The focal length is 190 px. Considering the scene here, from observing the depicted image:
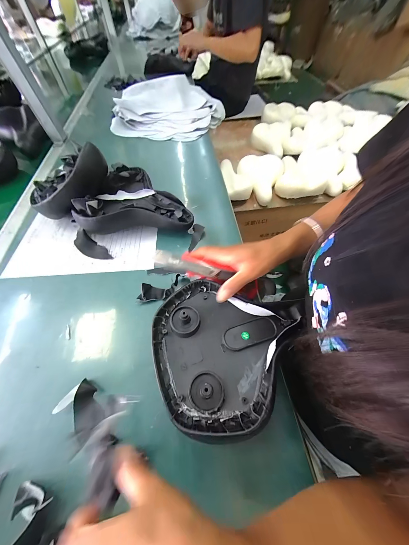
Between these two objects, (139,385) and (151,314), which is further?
(151,314)

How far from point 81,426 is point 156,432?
9.2cm

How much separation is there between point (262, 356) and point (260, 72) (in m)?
2.548

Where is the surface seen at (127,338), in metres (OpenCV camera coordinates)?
(-0.122, 0.105, 0.304)

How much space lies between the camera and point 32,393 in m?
0.267

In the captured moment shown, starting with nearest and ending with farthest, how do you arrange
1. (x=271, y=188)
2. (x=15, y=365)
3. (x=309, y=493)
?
(x=309, y=493) < (x=15, y=365) < (x=271, y=188)

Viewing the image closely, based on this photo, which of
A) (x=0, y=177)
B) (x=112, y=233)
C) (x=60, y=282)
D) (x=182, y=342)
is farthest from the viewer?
(x=0, y=177)

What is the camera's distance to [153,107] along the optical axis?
719mm

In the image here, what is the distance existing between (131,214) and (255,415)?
37.6 centimetres

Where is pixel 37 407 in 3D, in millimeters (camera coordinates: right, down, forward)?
(-228, 184, 259)

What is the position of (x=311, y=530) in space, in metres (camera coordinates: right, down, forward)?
(0.078, 0.188, 0.139)

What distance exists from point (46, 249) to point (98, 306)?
20.5 centimetres

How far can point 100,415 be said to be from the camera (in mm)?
247

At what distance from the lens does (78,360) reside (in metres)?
0.288

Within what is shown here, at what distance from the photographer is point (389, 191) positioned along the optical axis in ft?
0.515

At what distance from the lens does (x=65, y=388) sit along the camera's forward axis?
0.271m

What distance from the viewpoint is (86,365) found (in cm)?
28.4

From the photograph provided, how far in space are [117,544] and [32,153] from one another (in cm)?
90.7

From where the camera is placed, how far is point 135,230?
1.365 ft

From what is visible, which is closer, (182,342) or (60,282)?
(182,342)

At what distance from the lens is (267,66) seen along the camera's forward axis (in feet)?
6.015

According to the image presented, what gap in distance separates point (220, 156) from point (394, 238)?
1.047 m

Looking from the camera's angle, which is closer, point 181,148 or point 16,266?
point 16,266
